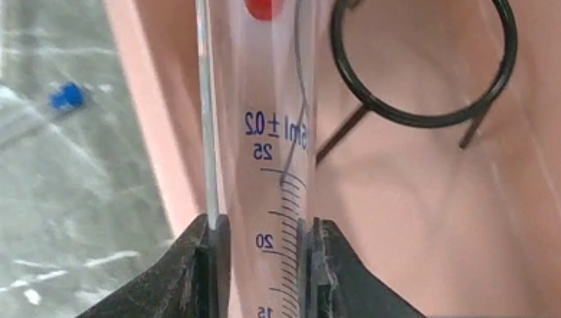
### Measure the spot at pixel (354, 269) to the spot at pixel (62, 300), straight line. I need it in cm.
29.5

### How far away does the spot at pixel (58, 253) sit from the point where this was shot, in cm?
36.4

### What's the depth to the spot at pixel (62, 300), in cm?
36.0

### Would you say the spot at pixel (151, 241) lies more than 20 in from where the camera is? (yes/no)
No.

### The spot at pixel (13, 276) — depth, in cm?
36.0

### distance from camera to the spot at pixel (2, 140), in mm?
372

